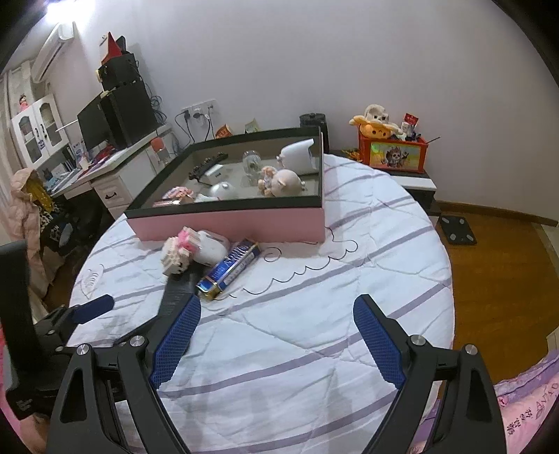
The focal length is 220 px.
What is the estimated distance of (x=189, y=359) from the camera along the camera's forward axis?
0.527ft

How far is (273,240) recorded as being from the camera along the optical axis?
9.70 inches

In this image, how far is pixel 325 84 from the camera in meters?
0.873

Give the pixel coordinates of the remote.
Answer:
(175, 297)

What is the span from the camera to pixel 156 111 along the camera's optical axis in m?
1.085

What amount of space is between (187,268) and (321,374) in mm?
171

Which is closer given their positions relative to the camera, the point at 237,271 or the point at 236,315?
the point at 236,315

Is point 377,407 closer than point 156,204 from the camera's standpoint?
Yes

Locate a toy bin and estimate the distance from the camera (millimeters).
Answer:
(393, 154), 831 millimeters

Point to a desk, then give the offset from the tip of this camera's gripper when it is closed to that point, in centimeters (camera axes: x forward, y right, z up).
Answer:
(115, 164), offset (68.5, -80.1, 41.4)

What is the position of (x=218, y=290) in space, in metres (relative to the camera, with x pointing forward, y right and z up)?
(0.208, -0.058, -0.051)

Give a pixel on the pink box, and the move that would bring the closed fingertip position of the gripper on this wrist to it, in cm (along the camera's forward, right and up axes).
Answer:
(227, 224), offset (11.1, -5.5, 5.4)

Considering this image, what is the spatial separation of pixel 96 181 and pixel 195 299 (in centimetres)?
130.2

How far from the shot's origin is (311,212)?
210 mm

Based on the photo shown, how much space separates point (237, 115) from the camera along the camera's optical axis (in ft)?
3.556

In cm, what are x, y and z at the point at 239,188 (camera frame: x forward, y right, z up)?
(34.1, -5.8, 8.4)

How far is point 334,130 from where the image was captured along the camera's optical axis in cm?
104.9

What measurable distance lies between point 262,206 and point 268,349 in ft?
0.442

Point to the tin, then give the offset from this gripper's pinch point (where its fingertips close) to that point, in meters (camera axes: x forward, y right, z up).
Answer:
(231,269), offset (0.087, -0.046, 0.006)

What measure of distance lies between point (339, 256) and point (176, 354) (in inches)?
7.05

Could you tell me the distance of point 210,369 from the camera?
153mm

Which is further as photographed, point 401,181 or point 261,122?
point 261,122
